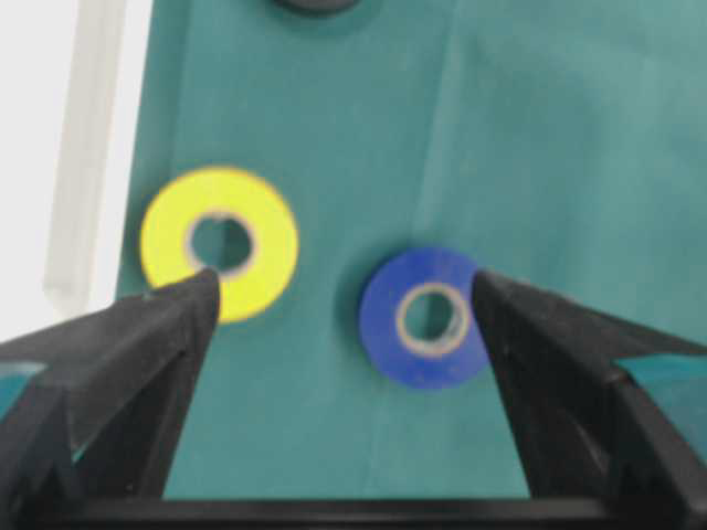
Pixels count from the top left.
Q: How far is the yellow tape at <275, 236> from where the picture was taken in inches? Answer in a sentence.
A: In this image, the depth of the yellow tape at <275, 236> is roughly 13.7 inches.
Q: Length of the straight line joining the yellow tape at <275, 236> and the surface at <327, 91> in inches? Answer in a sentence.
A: The yellow tape at <275, 236> and the surface at <327, 91> are 3.2 inches apart.
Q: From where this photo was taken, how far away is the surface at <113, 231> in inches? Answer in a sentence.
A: The surface at <113, 231> sits 12.4 inches from the camera.
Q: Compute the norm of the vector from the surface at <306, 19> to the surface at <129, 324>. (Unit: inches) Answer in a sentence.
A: The straight-line distance between the surface at <306, 19> and the surface at <129, 324> is 10.8 inches.
